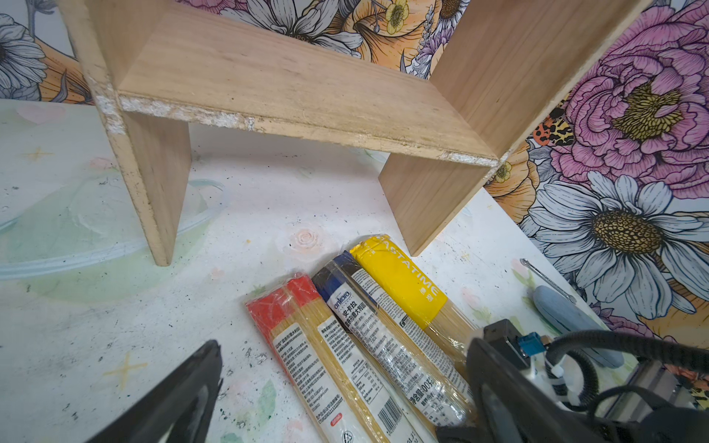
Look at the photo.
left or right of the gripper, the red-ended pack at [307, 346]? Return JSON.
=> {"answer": "left"}
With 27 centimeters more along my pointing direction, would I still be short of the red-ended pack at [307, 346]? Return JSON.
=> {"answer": false}
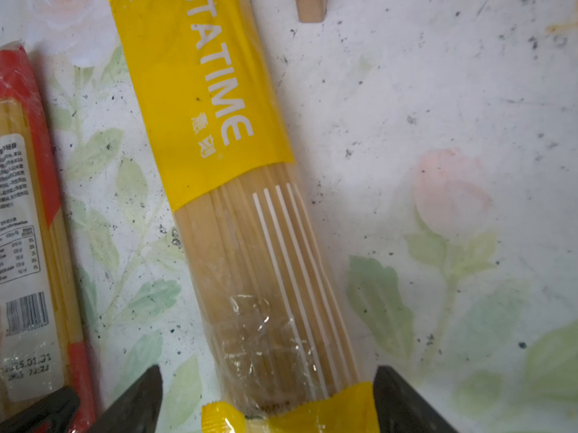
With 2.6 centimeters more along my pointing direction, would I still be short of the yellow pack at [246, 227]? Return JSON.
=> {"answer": true}
